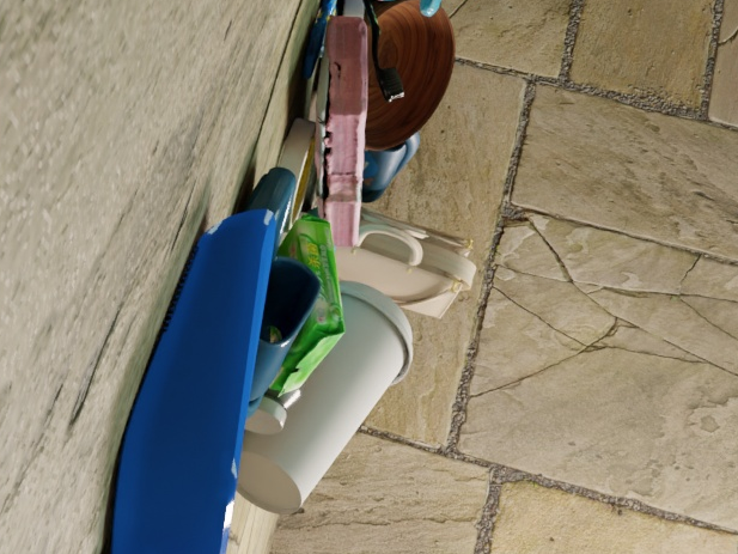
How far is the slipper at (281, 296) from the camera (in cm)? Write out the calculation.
Opposite edges: (270, 170), (268, 390)
Real span parallel to the image plane ≈ 14.9 cm
Span in pixels = √((270 - 268)² + (390 - 170)²) = 220 px
Focal length ≈ 1100 px
Distance = focal length × real span / span in pixels = 1100 × 14.9 / 220 = 74.5 cm
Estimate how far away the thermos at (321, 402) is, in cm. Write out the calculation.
Opposite edges: (391, 300), (257, 506)
Real span parallel to the image plane ≈ 24.0 cm
Span in pixels = √((391 - 257)² + (506 - 300)²) = 246 px
Distance = focal length × real span / span in pixels = 1100 × 24.0 / 246 = 107.3 cm
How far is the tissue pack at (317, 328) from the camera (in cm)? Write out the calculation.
Opposite edges: (308, 213), (296, 390)
Real span parallel to the image plane ≈ 13.6 cm
Span in pixels = √((308 - 296)² + (390 - 213)²) = 177 px
Distance = focal length × real span / span in pixels = 1100 × 13.6 / 177 = 84.5 cm
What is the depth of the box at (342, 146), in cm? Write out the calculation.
Opposite edges: (348, 15), (344, 249)
Real span parallel to the image plane ≈ 19.1 cm
Span in pixels = √((348 - 344)² + (249 - 15)²) = 234 px
Distance = focal length × real span / span in pixels = 1100 × 19.1 / 234 = 89.8 cm
